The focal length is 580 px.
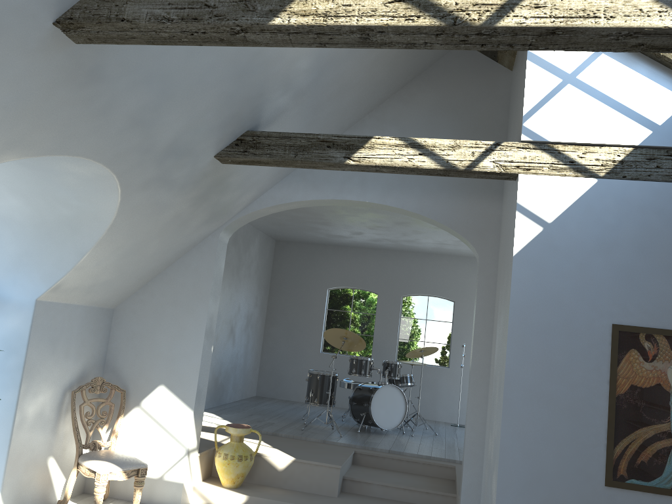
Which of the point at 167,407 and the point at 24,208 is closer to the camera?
the point at 24,208

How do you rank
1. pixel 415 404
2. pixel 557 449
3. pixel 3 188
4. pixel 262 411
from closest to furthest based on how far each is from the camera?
pixel 557 449
pixel 3 188
pixel 262 411
pixel 415 404

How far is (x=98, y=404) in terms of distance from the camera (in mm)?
5829

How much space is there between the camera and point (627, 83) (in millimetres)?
4140

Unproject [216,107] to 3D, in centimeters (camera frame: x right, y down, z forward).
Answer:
(-84, -102, 412)

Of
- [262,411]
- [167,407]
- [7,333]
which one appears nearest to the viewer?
[7,333]

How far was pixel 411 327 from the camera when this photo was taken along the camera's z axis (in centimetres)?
1059

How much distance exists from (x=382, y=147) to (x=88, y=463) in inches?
146

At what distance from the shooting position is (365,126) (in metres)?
5.79

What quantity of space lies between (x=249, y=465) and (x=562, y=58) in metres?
4.68

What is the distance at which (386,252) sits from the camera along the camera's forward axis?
10779 mm

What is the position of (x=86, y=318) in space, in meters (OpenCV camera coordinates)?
(-2.37, 0.63, 5.52)

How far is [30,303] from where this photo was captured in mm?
4835

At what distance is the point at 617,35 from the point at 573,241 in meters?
1.98

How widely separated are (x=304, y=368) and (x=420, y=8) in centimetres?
894

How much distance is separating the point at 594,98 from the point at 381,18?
2.40 metres

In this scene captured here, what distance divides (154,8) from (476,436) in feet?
13.9

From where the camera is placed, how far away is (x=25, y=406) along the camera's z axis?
189 inches

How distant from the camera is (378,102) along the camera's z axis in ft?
18.8

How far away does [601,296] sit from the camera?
156 inches

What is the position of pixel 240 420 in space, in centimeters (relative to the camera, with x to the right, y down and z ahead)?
(-129, 228, 785)

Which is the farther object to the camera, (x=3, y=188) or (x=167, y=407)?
(x=167, y=407)

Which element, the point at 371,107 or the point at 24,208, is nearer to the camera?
the point at 24,208
